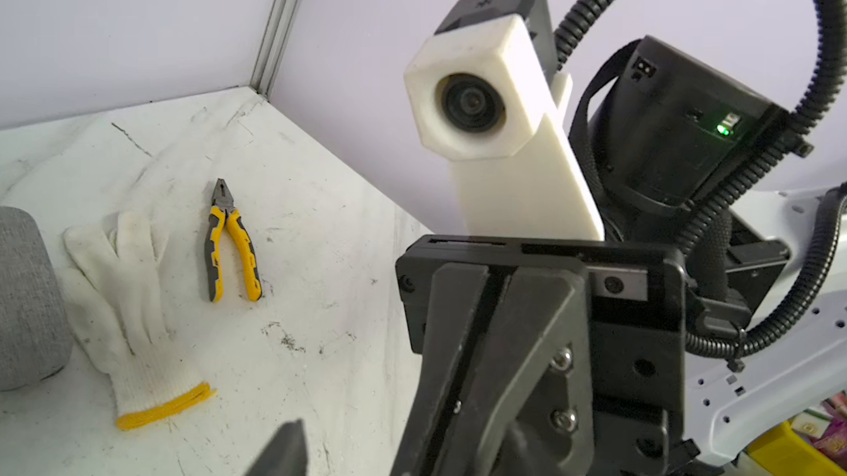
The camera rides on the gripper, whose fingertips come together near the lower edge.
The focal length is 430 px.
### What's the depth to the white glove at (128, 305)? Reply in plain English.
It's about 37.0cm away.

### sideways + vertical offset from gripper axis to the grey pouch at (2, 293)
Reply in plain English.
The gripper should go 29.7cm left and 10.6cm down.

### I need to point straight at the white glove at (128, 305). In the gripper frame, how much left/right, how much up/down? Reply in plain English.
You'd move 24.0cm left and 15.0cm down.

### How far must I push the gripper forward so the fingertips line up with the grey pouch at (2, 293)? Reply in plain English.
Approximately 19.5cm.

